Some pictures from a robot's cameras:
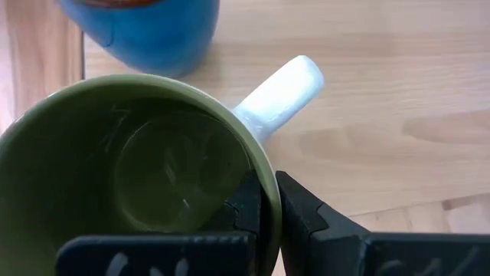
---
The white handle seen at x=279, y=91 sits 0.11 m from the camera.
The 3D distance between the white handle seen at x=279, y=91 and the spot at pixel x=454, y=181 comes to 0.20 m.
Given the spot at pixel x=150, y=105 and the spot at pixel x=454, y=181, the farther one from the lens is the spot at pixel x=454, y=181.
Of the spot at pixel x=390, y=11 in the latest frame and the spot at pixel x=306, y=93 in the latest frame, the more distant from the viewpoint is the spot at pixel x=390, y=11 in the latest frame.
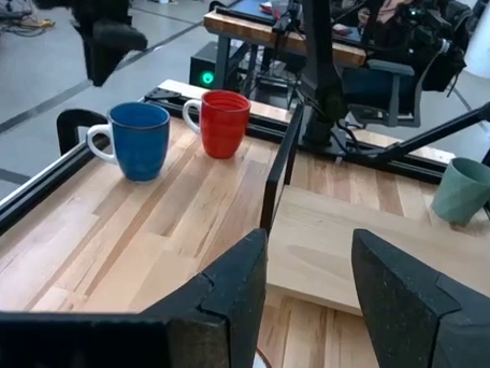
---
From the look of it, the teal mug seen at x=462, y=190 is 0.56 m from the camera.
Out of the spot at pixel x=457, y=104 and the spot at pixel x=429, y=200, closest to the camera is the spot at pixel x=429, y=200.
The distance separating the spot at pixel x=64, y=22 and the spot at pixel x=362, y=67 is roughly 3.53 m.
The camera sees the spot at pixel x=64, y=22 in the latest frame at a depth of 3.90 m.
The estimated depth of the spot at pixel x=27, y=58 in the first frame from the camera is 0.24 m.
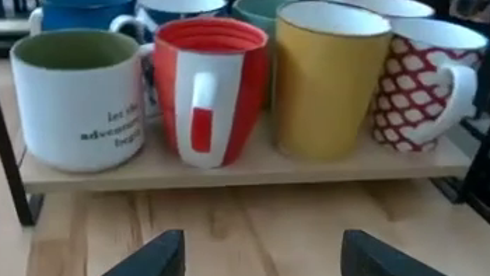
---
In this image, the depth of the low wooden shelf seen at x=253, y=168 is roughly 0.39 m.
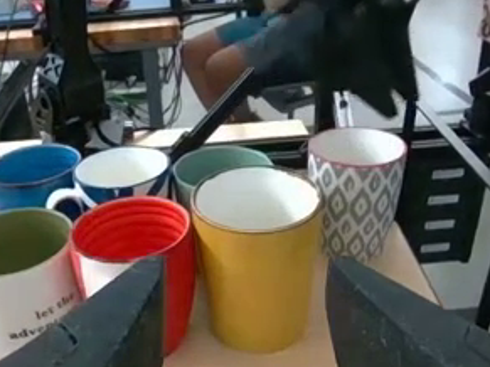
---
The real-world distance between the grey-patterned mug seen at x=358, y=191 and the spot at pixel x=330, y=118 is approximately 0.30 m.
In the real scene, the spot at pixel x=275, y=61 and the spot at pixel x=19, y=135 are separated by 2.11 m, point to point.
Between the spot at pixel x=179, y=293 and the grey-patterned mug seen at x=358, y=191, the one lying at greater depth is the grey-patterned mug seen at x=358, y=191.
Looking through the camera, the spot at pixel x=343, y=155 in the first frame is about 0.20 m away.
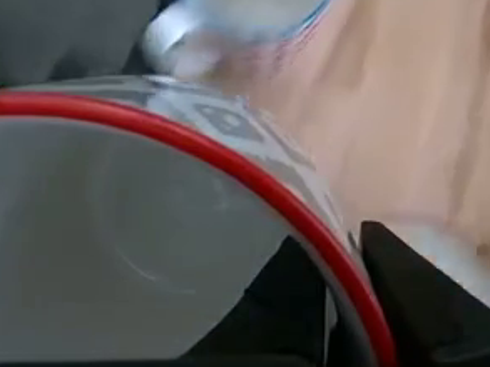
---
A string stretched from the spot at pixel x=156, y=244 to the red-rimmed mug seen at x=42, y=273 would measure 0.03 m.
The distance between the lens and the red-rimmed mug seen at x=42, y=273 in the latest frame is 0.14 m.
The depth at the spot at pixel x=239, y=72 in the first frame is 0.21 m.
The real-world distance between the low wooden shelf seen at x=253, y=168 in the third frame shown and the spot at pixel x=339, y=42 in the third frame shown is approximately 0.13 m.
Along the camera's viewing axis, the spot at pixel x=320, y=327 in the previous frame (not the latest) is 0.44 m out.
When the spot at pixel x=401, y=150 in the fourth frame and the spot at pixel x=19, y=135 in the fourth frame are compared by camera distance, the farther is the spot at pixel x=19, y=135 in the fourth frame.
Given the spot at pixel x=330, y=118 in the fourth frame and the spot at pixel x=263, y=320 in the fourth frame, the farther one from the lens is the spot at pixel x=330, y=118 in the fourth frame.
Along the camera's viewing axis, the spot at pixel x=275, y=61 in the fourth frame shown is 0.37 m out.
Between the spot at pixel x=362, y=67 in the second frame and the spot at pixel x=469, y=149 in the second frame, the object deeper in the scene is the spot at pixel x=469, y=149 in the second frame.
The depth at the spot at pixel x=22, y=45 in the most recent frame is 1.24 m.
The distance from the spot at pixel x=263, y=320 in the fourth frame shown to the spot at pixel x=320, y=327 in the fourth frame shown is 0.07 m.
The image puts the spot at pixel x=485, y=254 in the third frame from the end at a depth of 0.39 m.
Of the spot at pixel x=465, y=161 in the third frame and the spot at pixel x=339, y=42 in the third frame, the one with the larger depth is the spot at pixel x=465, y=161 in the third frame.
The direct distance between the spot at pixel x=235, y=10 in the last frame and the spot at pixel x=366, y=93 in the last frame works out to 0.14 m.
